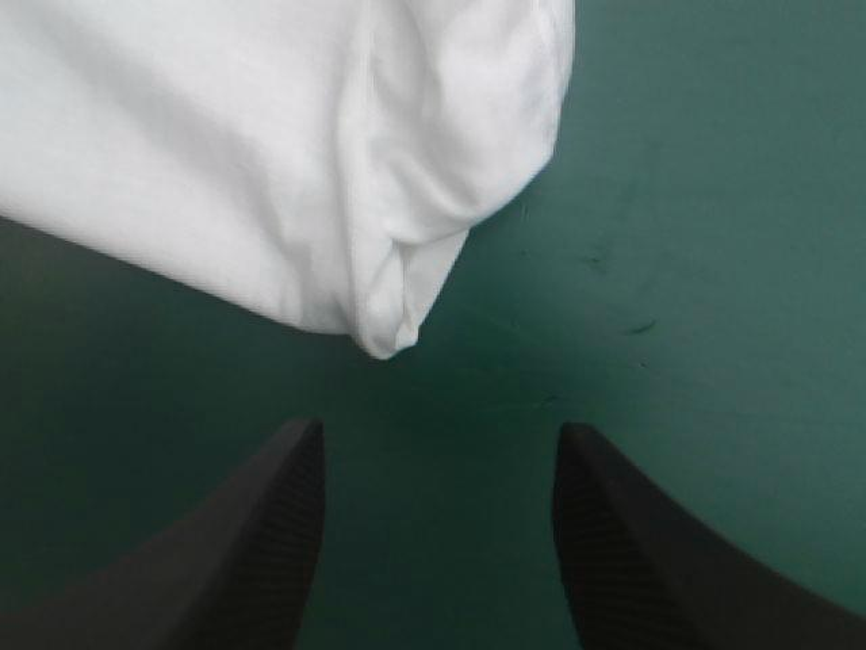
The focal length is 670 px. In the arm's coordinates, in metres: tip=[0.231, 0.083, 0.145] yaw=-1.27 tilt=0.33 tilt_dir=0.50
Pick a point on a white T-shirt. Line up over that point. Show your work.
White T-shirt: at (295, 159)
Spot straight below the gripper: (451, 402)
Error right in the picture ~ -0.041 m
Error up in the picture ~ 0.065 m
Picture right, in the arm's axes = (cos(yaw), sin(yaw)) = (cos(-1.27), sin(-1.27)) = (0.296, -0.955)
Picture up, in the arm's axes = (-sin(yaw), cos(yaw)) = (0.955, 0.296)
Move = error right * picture right + error up * picture up = -0.041 * (0.296, -0.955) + 0.065 * (0.955, 0.296) = (0.050, 0.058) m
Target = tip + move = (0.231, 0.083) + (0.050, 0.058) = (0.281, 0.141) m
Length of the move = sqrt(0.050**2 + 0.058**2) = 0.077 m
Lined up before the move (within 0.02 m)? 0.077 >= 0.02, so no
